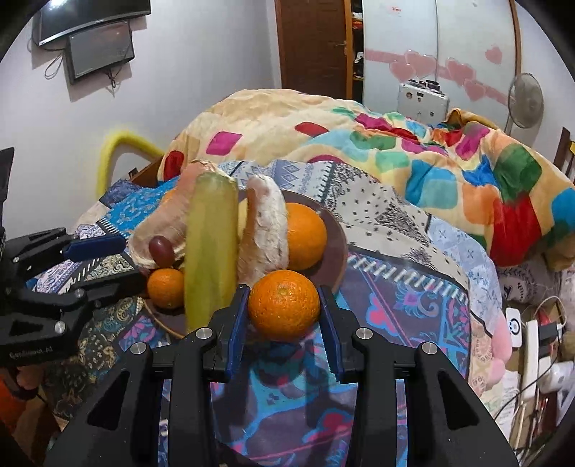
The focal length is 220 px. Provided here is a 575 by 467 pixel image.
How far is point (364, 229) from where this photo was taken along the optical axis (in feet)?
0.74

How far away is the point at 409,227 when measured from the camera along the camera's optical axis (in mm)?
251

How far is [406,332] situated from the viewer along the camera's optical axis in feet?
0.46

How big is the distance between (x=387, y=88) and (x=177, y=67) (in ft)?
5.23

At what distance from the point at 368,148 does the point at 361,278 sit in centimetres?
40.8

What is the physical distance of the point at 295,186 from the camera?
1.241 feet

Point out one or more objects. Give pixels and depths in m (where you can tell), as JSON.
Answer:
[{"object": "power strip", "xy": [532, 345]}, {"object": "yellow padded rail", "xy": [105, 158], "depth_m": 0.872}, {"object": "orange", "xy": [284, 304], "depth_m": 0.098}]

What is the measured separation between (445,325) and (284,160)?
0.36m

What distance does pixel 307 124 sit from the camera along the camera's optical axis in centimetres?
52.6

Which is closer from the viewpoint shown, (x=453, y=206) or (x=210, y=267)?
(x=210, y=267)

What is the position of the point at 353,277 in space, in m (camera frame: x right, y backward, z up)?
(0.063, -0.183, -0.034)

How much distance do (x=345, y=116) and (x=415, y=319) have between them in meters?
0.68

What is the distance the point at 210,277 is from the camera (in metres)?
0.12

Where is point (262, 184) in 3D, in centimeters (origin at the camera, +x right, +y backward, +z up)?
(-1.3, -14.8, 3.7)

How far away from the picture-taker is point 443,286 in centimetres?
15.8

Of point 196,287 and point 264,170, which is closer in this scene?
point 196,287

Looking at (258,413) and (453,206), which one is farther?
(453,206)

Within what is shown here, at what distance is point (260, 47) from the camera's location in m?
1.74
